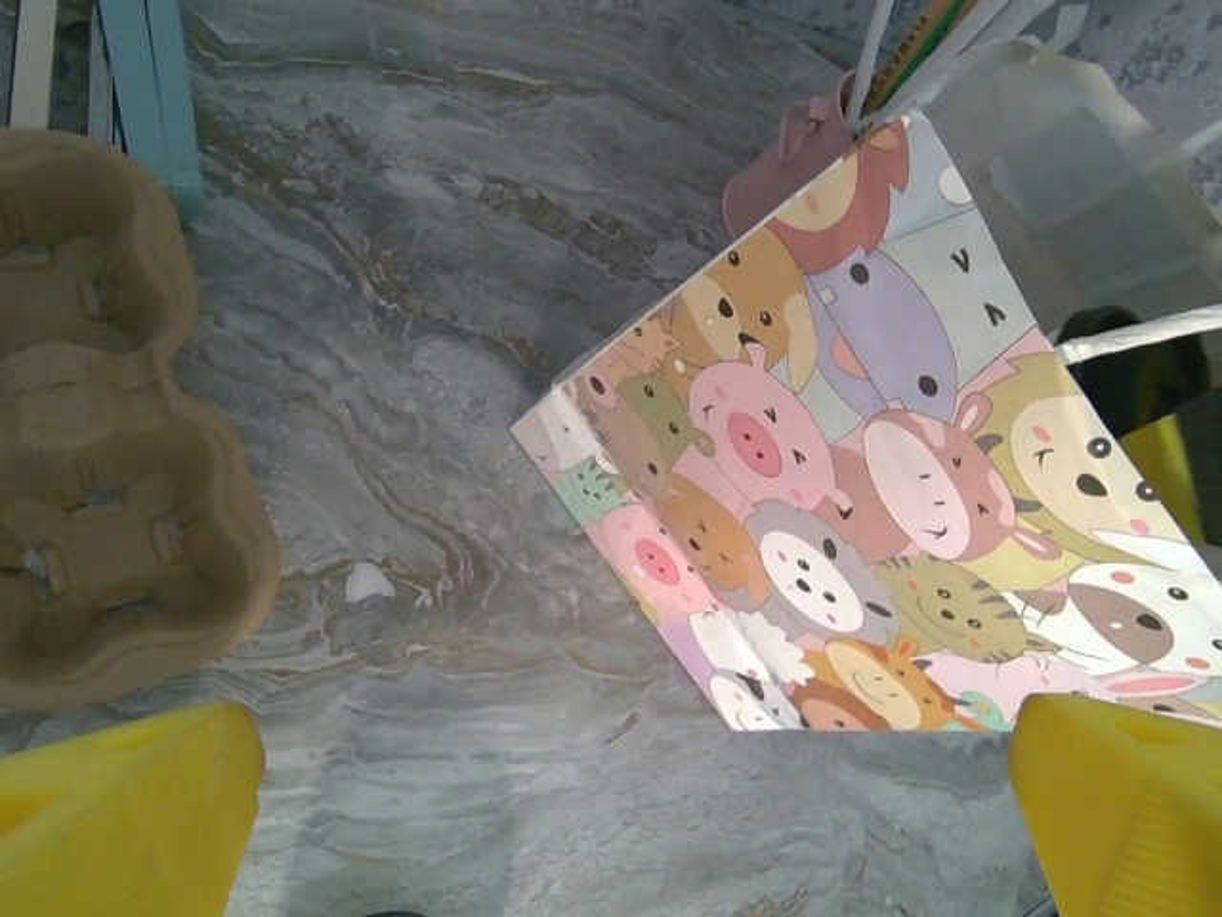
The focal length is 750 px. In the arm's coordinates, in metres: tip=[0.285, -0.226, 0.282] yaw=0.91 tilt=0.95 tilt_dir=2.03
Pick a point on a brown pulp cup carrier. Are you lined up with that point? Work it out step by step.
Brown pulp cup carrier: at (138, 539)
Where the gripper would land if lowered straight down: (292, 749)
Gap right in the image: about -0.072 m
Gap up in the image: about 0.077 m
Image right, in the arm's axes = (cos(yaw), sin(yaw)) = (cos(0.91), sin(0.91)) = (0.614, 0.790)
Image up, in the arm's axes = (-sin(yaw), cos(yaw)) = (-0.790, 0.614)
Move = gap right * image right + gap up * image up = -0.072 * (0.614, 0.790) + 0.077 * (-0.790, 0.614) = (-0.105, -0.010) m
Target = tip + move = (0.285, -0.226) + (-0.105, -0.010) = (0.180, -0.236) m
Length of the move = sqrt((-0.105)^2 + (-0.010)^2) = 0.105 m
Lined up (within 0.02 m)? 0.105 >= 0.02, so no
